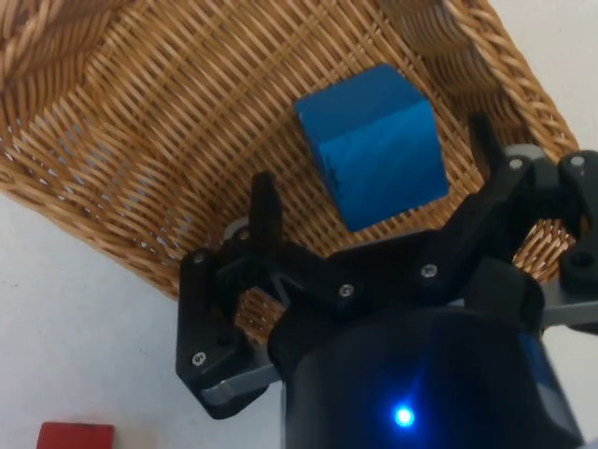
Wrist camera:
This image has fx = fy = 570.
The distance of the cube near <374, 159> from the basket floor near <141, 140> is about 11.7 cm.
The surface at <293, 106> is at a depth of 27.6 cm.
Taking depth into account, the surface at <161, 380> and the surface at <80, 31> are 24.5 cm apart.
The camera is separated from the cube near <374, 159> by 23.8 cm.
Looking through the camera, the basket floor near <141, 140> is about 27.8 cm away.
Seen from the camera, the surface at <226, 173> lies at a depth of 29.5 cm.
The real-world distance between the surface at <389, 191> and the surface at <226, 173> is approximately 9.2 cm.
